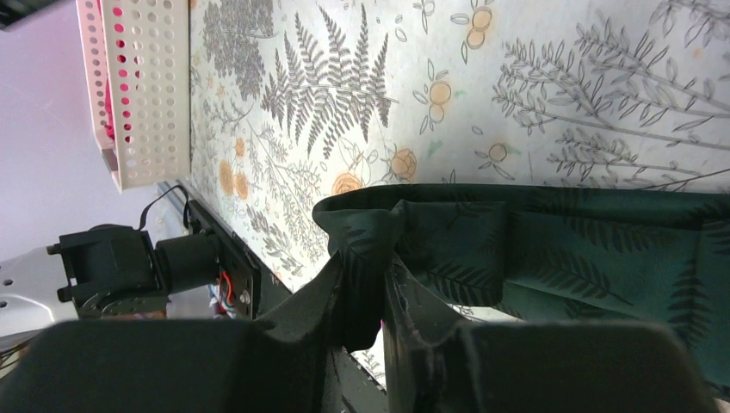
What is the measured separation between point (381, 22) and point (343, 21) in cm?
3.4

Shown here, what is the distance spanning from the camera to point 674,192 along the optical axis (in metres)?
0.12

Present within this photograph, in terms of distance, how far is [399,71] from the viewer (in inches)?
7.94

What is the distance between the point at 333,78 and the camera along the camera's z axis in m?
0.24

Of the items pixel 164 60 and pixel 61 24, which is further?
pixel 61 24

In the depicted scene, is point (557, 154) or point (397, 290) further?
point (557, 154)

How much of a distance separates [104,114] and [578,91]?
2.143 ft

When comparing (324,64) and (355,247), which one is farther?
(324,64)

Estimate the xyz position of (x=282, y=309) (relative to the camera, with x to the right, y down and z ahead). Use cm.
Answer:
(-2.0, 2.3, 8.6)

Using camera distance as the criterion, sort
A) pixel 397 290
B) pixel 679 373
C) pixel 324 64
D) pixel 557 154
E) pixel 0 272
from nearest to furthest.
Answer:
pixel 679 373 < pixel 397 290 < pixel 557 154 < pixel 324 64 < pixel 0 272

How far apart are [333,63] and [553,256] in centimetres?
17.7

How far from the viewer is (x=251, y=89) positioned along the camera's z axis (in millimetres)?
332

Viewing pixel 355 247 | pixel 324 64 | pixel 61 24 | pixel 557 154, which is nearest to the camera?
pixel 355 247

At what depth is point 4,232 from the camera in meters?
0.55

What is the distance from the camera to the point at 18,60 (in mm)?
485

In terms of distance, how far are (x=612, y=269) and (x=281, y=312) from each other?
0.382 feet

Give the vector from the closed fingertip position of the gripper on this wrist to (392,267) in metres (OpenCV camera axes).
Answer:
(0.008, 0.000, -0.029)

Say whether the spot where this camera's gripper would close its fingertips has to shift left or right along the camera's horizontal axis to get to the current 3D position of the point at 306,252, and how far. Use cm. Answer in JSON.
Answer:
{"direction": "left", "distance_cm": 5.0}

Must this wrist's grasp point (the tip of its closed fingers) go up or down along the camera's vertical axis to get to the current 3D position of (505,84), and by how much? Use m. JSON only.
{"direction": "up", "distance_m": 0.072}

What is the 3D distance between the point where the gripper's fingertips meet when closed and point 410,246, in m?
0.02

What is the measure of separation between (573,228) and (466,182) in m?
0.06

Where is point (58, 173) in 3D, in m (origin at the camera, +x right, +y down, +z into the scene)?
(-0.473, -0.057, 0.563)

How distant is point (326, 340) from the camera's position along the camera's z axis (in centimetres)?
7.7

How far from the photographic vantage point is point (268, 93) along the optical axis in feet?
1.02

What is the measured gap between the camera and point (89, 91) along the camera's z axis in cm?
53.8

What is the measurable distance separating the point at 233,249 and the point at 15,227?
411 millimetres

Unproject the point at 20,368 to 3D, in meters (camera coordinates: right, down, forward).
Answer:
(-0.030, 0.014, 0.032)
